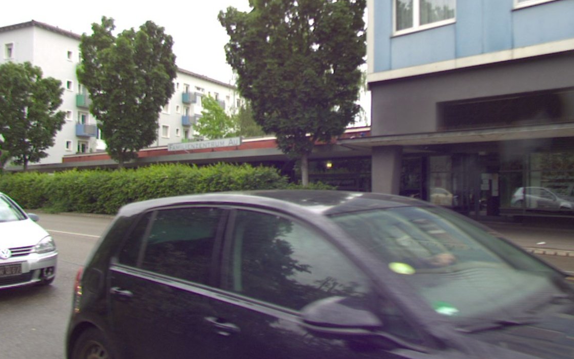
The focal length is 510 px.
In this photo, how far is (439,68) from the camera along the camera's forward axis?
565 inches

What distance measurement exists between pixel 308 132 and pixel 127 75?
13734 mm

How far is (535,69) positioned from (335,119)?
7.82 meters

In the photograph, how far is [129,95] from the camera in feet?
103

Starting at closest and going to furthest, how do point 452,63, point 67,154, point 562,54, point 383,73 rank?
point 562,54 → point 452,63 → point 383,73 → point 67,154

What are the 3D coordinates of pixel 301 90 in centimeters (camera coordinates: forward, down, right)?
(2066, -355, 59)

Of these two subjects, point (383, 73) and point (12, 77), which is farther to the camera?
point (12, 77)

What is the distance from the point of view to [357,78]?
1913cm

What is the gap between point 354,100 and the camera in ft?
63.8

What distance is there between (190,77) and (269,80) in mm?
48425

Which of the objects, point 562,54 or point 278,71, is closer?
point 562,54

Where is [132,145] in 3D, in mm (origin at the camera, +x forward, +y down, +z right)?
(27869, -1836, -8423)

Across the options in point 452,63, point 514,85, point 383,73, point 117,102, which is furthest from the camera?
point 117,102

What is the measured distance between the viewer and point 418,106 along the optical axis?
1509 centimetres

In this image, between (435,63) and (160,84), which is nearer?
(435,63)

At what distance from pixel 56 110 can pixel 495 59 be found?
111 feet

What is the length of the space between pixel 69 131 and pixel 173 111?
15.4 meters

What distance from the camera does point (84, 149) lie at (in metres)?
50.5

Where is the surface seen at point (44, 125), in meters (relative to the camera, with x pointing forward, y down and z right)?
(36.98, -3.78, -17.46)

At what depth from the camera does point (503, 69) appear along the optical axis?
1333cm

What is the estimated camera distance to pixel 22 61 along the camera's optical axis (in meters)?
45.4

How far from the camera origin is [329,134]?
1884 centimetres

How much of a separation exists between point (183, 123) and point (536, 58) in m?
53.4
